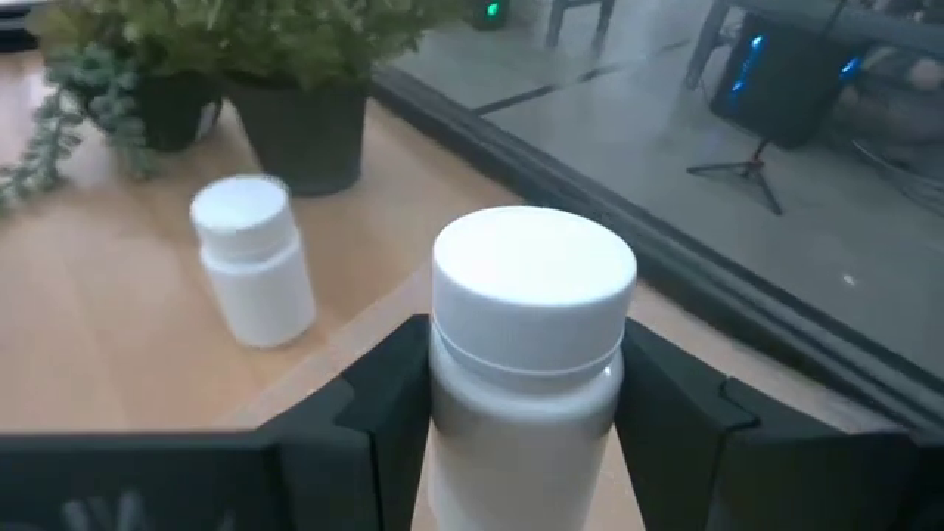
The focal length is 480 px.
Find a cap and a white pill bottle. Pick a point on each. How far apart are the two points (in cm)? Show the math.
Cap: at (534, 280), depth ≈ 7.8 cm
White pill bottle: at (531, 332), depth ≈ 7.5 cm
Offset across the image ≈ 0.8 cm
Depth offset = 7.8 − 7.5 = 0.3 cm
Straight-line distance = √(offset across the image² + depth offset²) = √(0.8² + 0.3²) = 0.9 cm
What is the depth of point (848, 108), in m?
2.365
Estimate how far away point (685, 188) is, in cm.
196.3
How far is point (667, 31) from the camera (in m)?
2.972
